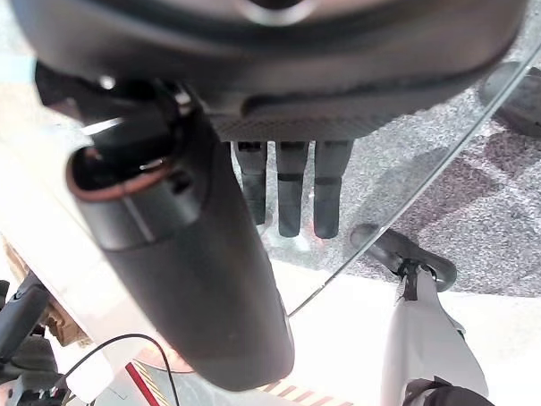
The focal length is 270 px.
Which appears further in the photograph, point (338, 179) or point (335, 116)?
point (338, 179)

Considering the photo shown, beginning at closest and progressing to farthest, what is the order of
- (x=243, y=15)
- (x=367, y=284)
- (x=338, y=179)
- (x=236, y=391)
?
1. (x=243, y=15)
2. (x=236, y=391)
3. (x=338, y=179)
4. (x=367, y=284)

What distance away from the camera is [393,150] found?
53.8cm

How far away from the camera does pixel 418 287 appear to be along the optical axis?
1.501 ft

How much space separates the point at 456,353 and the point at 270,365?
1.026 ft

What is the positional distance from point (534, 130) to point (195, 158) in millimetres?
585

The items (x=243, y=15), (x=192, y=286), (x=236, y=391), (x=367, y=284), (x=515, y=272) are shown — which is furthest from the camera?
(x=367, y=284)

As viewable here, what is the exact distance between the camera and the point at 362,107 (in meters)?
0.069

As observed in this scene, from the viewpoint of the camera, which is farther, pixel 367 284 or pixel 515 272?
pixel 367 284

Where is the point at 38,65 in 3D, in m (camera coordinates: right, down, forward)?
(-0.046, -0.027, 0.054)

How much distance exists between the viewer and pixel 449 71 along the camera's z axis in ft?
0.183

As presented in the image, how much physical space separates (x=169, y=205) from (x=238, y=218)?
0.73 inches

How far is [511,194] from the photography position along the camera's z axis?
1.566 ft

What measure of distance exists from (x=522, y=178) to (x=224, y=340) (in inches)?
23.24

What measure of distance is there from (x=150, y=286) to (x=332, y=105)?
65 millimetres

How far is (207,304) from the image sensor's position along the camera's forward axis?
7.3 cm

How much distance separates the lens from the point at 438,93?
63 mm

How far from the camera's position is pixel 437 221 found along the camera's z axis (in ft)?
1.770

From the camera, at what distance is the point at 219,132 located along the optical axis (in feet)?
0.258

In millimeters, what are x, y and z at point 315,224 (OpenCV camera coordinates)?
(26, 12, 161)

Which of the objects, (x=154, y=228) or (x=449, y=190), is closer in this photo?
(x=154, y=228)

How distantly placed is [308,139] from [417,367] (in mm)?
302

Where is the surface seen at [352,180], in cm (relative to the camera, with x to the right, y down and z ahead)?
(17.6, -4.9, 58.8)
